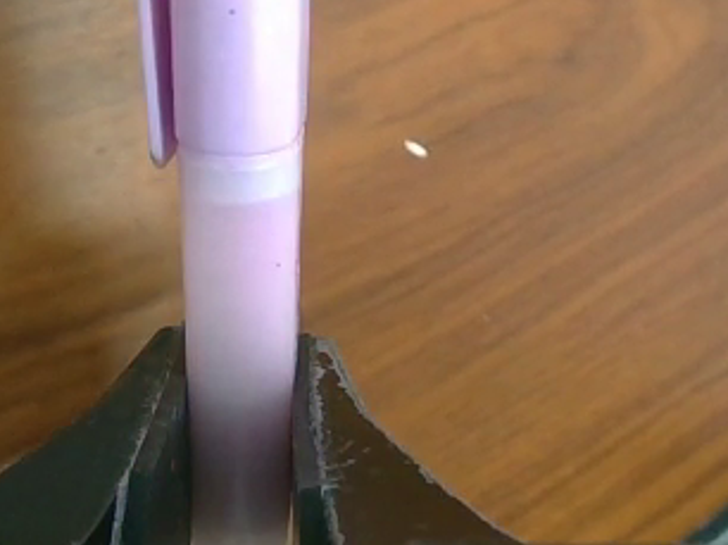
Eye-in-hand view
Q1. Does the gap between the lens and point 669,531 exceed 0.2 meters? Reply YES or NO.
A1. YES

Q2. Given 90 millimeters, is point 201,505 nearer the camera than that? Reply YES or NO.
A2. NO

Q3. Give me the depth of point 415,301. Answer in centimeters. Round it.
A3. About 22 centimeters.

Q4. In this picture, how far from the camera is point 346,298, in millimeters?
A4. About 205 millimeters.

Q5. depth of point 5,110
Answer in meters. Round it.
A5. It's about 0.15 meters away.

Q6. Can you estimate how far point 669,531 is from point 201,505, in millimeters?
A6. That's roughly 230 millimeters.

